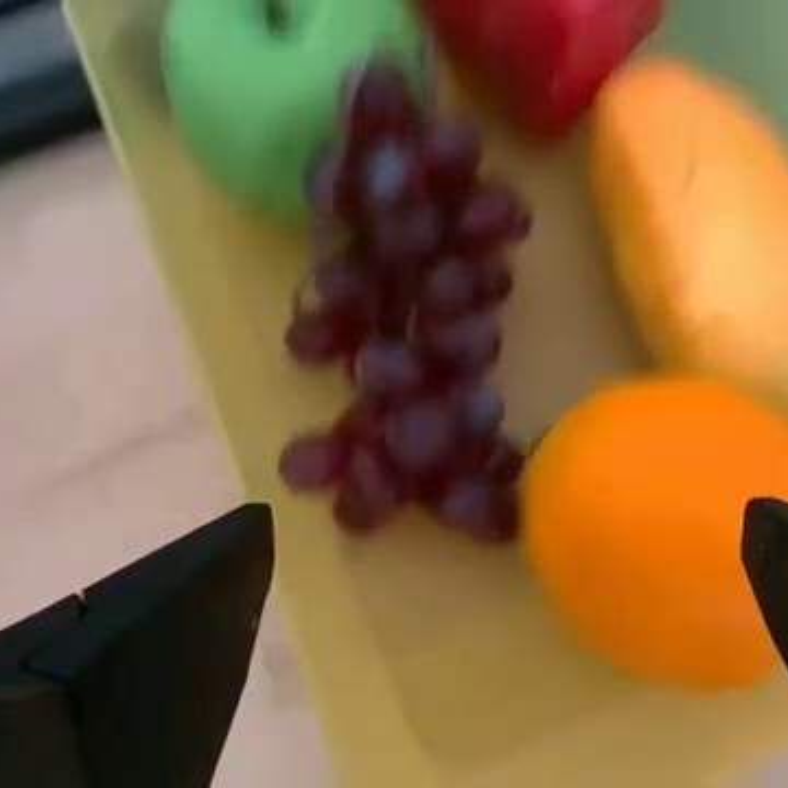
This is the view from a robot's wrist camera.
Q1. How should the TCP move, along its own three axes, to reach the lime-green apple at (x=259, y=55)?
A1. Left 0.056 m; up 0.076 m; forward 0.099 m

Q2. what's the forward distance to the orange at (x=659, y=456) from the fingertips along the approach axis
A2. Approximately 0.040 m

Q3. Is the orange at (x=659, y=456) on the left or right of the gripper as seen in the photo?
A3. Right

